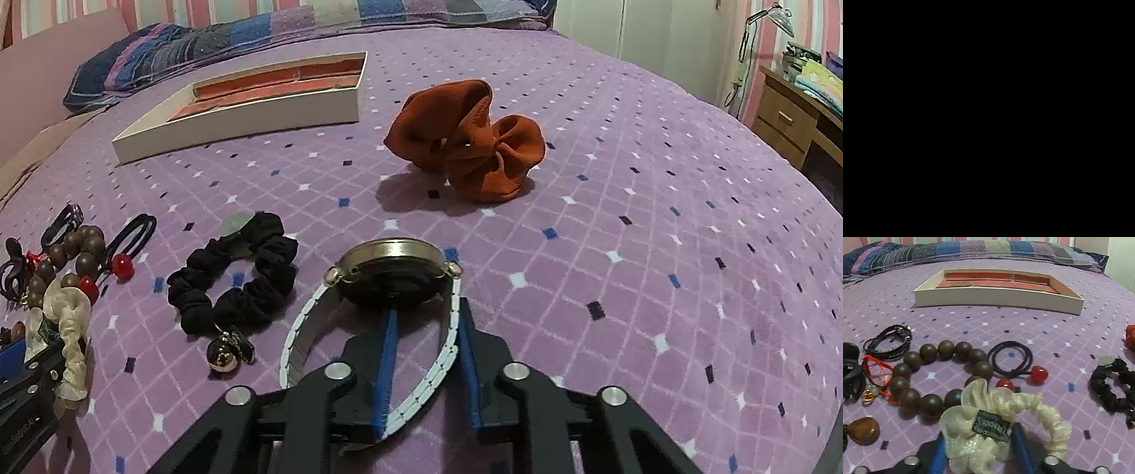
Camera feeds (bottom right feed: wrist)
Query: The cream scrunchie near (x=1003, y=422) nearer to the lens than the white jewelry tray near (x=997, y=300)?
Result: Yes.
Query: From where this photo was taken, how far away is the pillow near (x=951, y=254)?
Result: 39.3 inches.
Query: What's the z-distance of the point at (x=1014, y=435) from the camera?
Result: 3.7 inches.
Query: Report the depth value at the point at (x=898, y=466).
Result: 2.4 inches.
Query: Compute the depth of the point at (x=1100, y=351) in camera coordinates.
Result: 8.2 inches.
